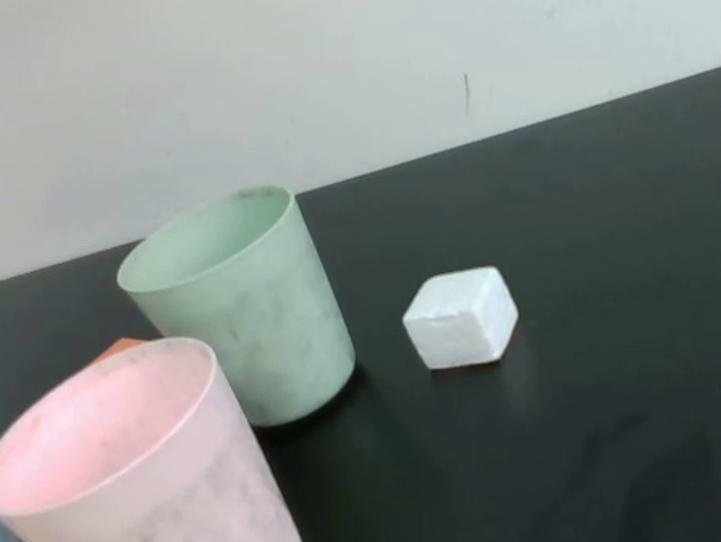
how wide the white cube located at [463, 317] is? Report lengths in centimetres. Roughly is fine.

5 centimetres

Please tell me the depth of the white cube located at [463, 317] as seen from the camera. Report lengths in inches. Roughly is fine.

15 inches

